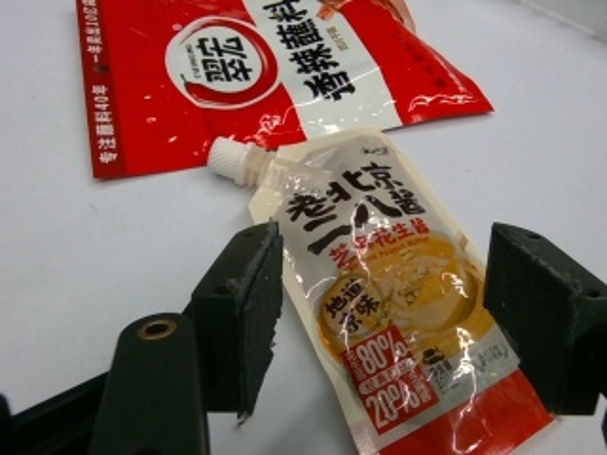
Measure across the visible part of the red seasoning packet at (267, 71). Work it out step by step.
Actual size ≈ 21.0 cm
Edge pixels: (86, 90), (439, 55)
Size in the image = sqrt((439 - 86)^2 + (90 - 55)^2) = 355 px
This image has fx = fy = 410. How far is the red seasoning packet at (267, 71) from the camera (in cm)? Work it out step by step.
Distance = focal length * actual size / size in the image = 410 * 21.0 / 355 = 24.3 cm
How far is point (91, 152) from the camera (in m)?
0.191
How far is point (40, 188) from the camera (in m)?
0.181
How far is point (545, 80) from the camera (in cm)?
29.7
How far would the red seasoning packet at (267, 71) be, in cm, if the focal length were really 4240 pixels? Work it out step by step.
Distance = focal length * actual size / size in the image = 4240 * 21.0 / 355 = 250.8 cm
